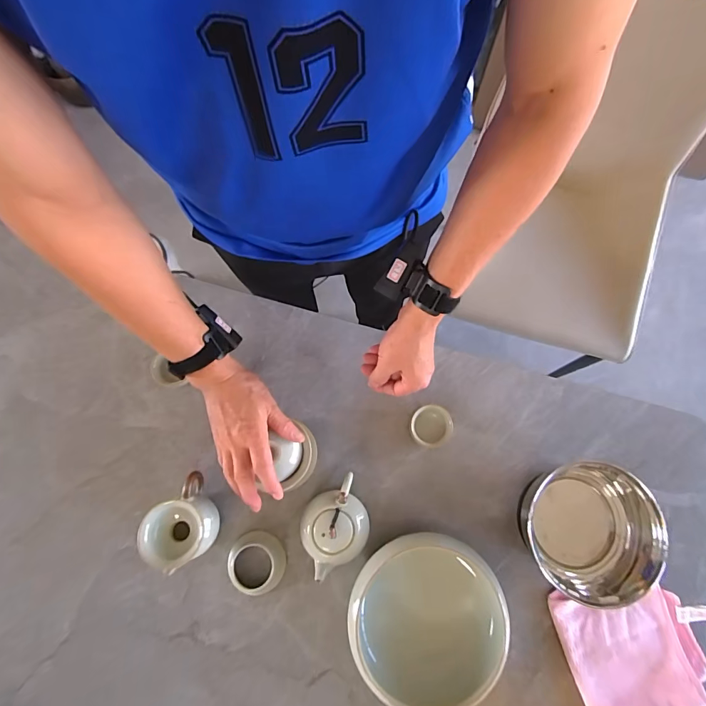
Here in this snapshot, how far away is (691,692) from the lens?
486 mm

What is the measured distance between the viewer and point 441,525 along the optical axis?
0.566m

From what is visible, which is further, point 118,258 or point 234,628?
point 234,628

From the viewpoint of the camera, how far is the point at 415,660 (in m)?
0.497

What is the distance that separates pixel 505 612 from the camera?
492 millimetres

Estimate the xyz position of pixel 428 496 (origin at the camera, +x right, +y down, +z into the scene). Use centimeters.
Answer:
(10.9, 20.3, 57.3)

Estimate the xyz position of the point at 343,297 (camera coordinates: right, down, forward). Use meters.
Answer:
(-0.031, -0.201, 1.421)

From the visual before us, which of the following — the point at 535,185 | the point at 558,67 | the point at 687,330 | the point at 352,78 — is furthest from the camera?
the point at 687,330

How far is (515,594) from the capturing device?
1.792ft

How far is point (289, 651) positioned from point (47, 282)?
0.666 metres

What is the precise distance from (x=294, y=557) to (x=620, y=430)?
1.666 ft

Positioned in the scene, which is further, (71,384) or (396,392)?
(71,384)

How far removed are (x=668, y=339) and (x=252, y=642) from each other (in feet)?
4.897

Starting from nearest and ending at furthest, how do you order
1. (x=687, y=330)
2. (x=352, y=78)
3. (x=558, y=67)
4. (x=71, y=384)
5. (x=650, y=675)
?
1. (x=352, y=78)
2. (x=558, y=67)
3. (x=650, y=675)
4. (x=71, y=384)
5. (x=687, y=330)

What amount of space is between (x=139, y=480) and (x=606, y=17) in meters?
0.693

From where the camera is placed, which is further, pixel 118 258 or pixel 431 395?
pixel 431 395

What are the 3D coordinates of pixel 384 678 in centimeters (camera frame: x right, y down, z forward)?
(3.9, 38.6, 48.7)

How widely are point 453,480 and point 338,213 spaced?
40.0 cm

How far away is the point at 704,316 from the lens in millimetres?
1331

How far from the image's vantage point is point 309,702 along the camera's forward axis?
0.524 m

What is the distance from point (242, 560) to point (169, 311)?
0.345 meters

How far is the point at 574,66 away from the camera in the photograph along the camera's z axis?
0.903 feet

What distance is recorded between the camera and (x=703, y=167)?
48.15 inches
